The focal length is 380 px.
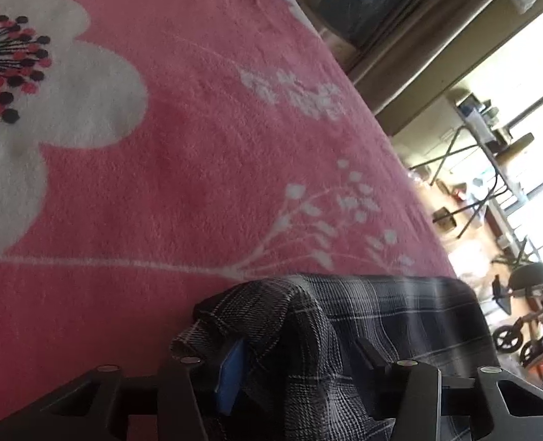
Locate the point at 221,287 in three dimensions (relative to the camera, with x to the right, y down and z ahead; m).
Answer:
(-0.025, 0.032, 0.183)

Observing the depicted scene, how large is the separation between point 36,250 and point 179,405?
0.101 m

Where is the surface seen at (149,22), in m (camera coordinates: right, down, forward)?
(-0.106, -0.171, 0.285)

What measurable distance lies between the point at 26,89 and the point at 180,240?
12.6cm

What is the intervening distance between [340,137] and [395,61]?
130.2 cm

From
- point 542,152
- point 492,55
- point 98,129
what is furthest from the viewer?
point 542,152

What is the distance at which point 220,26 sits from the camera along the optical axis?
360 millimetres

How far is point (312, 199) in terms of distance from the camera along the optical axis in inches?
10.73

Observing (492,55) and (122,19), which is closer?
(122,19)

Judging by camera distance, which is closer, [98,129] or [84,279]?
[84,279]

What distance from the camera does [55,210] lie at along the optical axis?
151 mm

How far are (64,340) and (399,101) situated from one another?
1885mm

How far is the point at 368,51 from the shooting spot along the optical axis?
4.839 ft

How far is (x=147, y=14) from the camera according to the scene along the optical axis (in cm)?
29.3

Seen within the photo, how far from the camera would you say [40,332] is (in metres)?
0.120

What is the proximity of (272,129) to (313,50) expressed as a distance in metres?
0.262

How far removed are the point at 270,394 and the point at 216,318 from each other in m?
0.036

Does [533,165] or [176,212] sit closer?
[176,212]

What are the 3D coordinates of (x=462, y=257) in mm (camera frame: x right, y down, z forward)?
(1051, 188, 1910)

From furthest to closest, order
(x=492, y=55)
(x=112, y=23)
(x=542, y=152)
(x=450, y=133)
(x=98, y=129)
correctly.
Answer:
(x=542, y=152)
(x=450, y=133)
(x=492, y=55)
(x=112, y=23)
(x=98, y=129)

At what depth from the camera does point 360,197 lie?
0.319 meters

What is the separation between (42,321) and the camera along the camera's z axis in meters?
0.123

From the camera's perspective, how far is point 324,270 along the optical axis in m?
0.234
